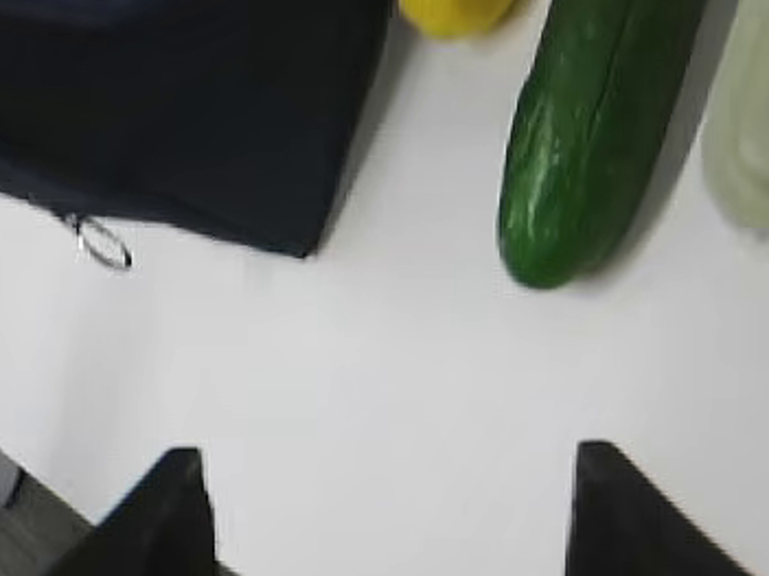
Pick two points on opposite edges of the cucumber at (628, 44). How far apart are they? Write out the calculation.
True span ~ 4.3 cm
Edges: (548, 20), (686, 62)
Span in pixels = sqrt((686 - 548)**2 + (62 - 20)**2) = 144 px
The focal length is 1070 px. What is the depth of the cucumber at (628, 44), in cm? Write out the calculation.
Distance from the camera = focal length * true span / span in pixels = 1070 * 4.3 / 144 = 32.0 cm
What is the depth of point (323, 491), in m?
0.431
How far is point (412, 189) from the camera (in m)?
0.419
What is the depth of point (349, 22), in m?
0.422
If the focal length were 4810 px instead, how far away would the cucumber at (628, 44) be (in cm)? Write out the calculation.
Distance from the camera = focal length * true span / span in pixels = 4810 * 4.3 / 144 = 143.6 cm
